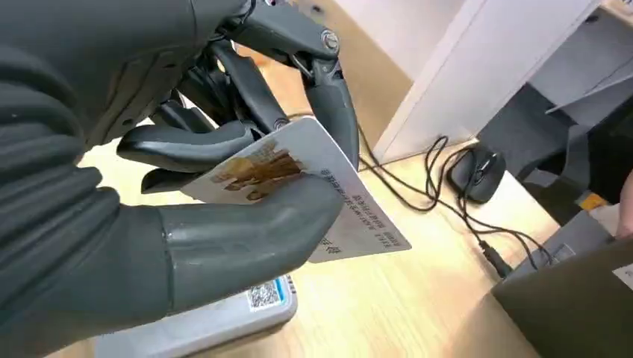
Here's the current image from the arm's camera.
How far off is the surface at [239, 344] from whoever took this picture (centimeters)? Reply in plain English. From the look of it, the surface at [239, 344] is 23.6 cm from the camera.
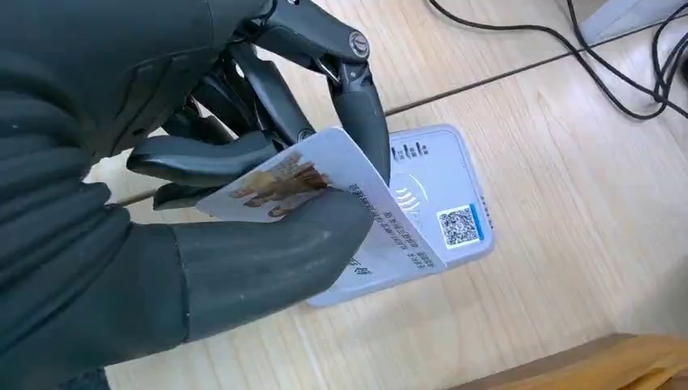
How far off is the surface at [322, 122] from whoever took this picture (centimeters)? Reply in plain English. From the look of it, the surface at [322, 122] is 24.6 cm from the camera.
